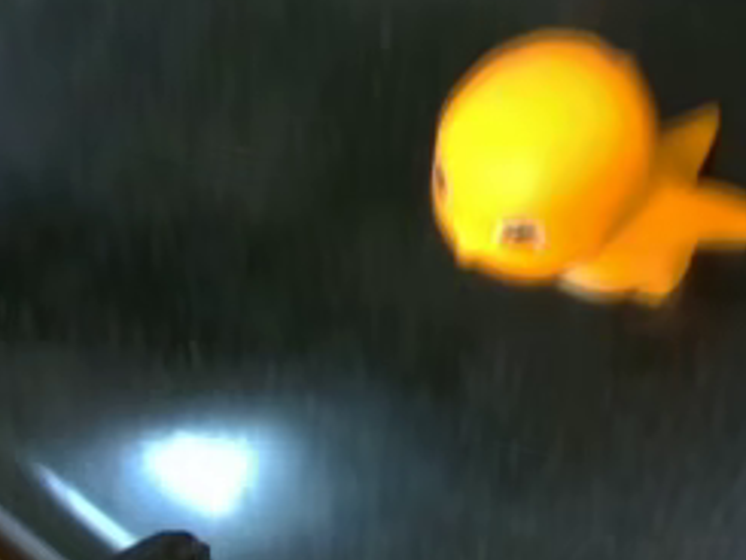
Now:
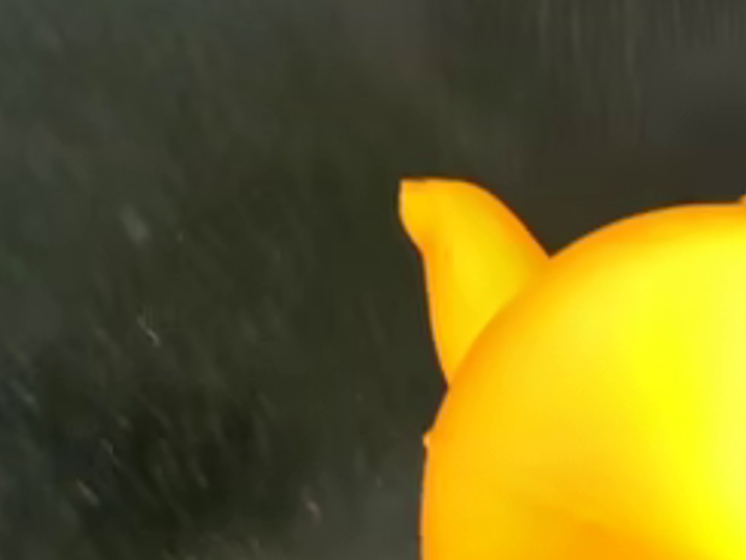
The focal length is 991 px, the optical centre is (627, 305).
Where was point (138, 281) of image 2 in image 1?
[372, 62]
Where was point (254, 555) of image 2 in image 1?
[389, 214]
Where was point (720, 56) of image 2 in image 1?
[709, 13]
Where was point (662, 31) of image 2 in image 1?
out of view
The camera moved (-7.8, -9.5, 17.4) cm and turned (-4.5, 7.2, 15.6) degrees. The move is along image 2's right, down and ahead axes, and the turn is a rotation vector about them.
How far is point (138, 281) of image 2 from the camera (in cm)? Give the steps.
In image 1: (372, 62)
Lens distortion: small
Corrected for the turn = (372, 62) rotated by (4.5, -7.2, -15.6) degrees = (157, 66)
Disparity in y = 66 - 281 = -215 px
Pixels from centre = 66 - 305 = -239 px
Depth = (focal length * move down - pixels from centre * move ahead) / disparity = (991 * (-9.5) - (-239) * 17.4) / (-215) = (-9414.5 - (-4158.6)) / (-215) = -5255.9 / (-215) = 24.4 cm
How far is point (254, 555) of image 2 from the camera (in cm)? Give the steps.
In image 1: (389, 214)
Lens distortion: small
Corrected for the turn = (389, 214) rotated by (4.5, -7.2, -15.6) degrees = (224, 219)
Disparity in y = 219 - 555 = -336 px
Pixels from centre = 219 - 305 = -86 px
Depth = (focal length * move down - pixels from centre * move ahead) / disparity = (991 * (-9.5) - (-86) * 17.4) / (-336) = (-9414.5 - (-1496.4)) / (-336) = -7918.1 / (-336) = 23.6 cm
